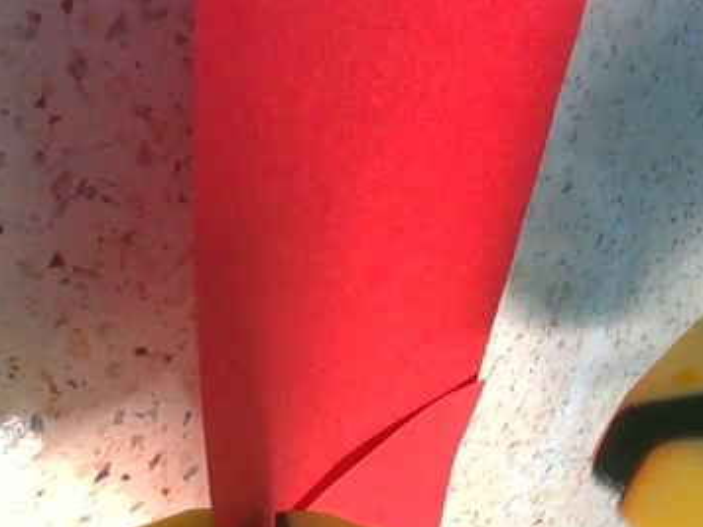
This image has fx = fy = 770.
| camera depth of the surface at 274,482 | 14 centimeters |
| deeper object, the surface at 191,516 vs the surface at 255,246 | The surface at 255,246 |
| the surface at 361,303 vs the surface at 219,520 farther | The surface at 361,303 |
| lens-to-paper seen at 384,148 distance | 13 centimeters |
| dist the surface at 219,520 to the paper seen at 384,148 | 7 centimeters |
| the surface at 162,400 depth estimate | 11 centimeters |
